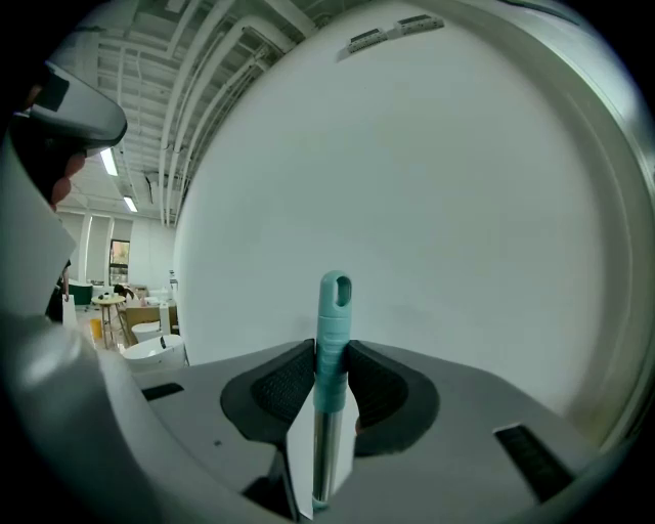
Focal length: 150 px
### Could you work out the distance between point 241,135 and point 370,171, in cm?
The direct distance between point 241,135 and point 370,171 works out to 57.2 cm.

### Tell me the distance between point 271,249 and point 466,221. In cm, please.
The real-world distance between point 271,249 and point 466,221 is approximately 21.4 cm.

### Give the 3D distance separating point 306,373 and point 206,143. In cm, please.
The estimated distance from point 206,143 to point 306,373 is 234.5 cm.

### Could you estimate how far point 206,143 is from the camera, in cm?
Relative to the camera, point 206,143 sits at a depth of 124.3 cm.

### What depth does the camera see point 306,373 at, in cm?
The distance from the camera to point 306,373 is 9.3 cm.

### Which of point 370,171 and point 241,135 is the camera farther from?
Of point 370,171 and point 241,135, the one sitting further away is point 241,135.

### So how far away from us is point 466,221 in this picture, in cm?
Point 466,221 has a depth from the camera of 8.6 cm.

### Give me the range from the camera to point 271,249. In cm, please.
Point 271,249 lies at roughly 20.7 cm from the camera.

